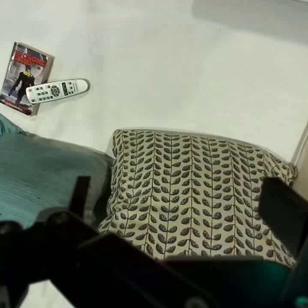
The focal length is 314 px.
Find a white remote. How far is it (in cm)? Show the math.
Location: (57, 91)
Edges: (26, 96), (89, 85)
Apparent size = sqrt((89 - 26)^2 + (96 - 85)^2) = 64 px
True size: about 17.3 cm
Depth = focal length * true size / apparent size = 314 * 17.3 / 64 = 84.9 cm
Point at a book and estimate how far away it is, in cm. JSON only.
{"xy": [21, 72], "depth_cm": 84.9}
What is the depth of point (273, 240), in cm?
61.2
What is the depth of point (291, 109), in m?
0.736
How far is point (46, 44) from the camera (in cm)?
84.3
